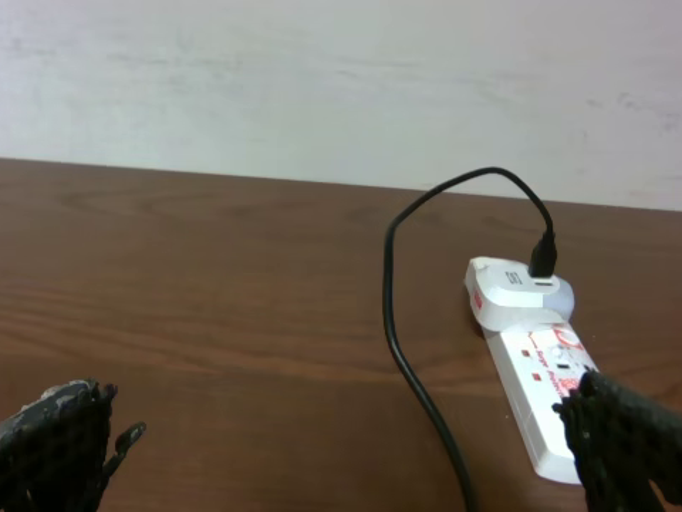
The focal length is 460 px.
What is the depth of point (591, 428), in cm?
8.0
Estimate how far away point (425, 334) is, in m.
0.368
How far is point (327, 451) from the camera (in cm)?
27.6
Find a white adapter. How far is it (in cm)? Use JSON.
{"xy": [522, 305], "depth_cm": 32.8}
